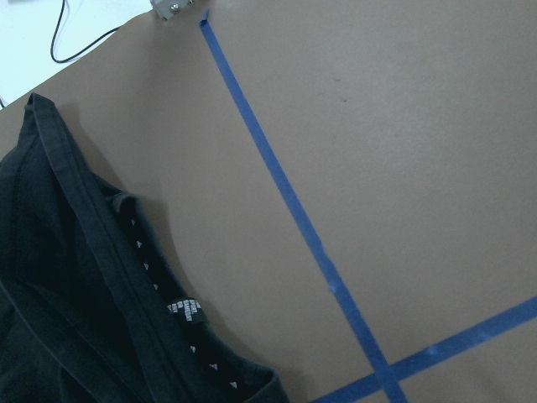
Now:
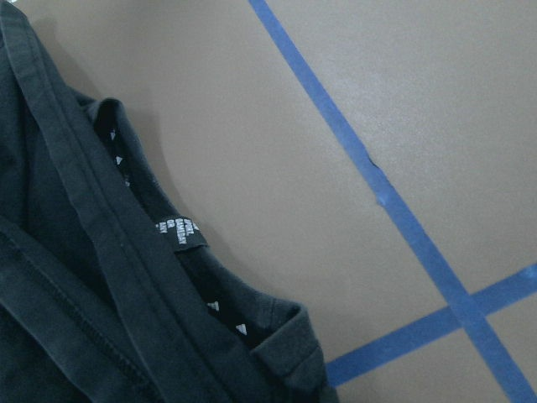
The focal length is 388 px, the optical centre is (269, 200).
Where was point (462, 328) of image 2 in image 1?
[382, 390]
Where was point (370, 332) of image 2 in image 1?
[320, 390]
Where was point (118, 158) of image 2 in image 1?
[138, 242]
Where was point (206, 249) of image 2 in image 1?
[207, 325]
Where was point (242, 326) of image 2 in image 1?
[234, 383]
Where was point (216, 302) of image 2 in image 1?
[215, 364]
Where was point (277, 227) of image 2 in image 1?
[257, 306]
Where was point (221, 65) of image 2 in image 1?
[214, 160]
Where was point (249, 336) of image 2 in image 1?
[239, 390]
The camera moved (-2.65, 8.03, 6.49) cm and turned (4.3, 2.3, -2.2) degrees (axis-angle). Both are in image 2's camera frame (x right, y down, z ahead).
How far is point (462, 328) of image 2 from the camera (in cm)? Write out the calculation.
Match in image 1: (382, 390)
Lens distortion: small
Corrected for the turn = (382, 390) rotated by (-4.3, -2.3, 2.2) degrees = (361, 429)
Parallax in x = 361 − 462 = -101 px
Pixels from centre = 361 − 269 = 92 px
Depth = (focal length × move right − pixels from centre × move ahead) ÷ parallax = (388 × (-2.65) − 92 × 6.49) ÷ (-101) = (-1028.2 − 597.08) ÷ (-101) = -1625.28 ÷ (-101) = 16.1 cm
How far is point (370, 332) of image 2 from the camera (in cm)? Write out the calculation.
Match in image 1: (320, 390)
Lens distortion: small
Corrected for the turn = (320, 390) rotated by (-4.3, -2.3, 2.2) degrees = (298, 428)
Parallax in y = 428 − 332 = 96 px
Pixels from centre = 428 − 200 = 228 px
Depth = (focal length × move down − pixels from centre × move ahead) ÷ parallax = (388 × 8.03 − 228 × 6.49) ÷ 96 = (3115.64 − 1479.72) ÷ 96 = 1635.92 ÷ 96 = 17.0 cm
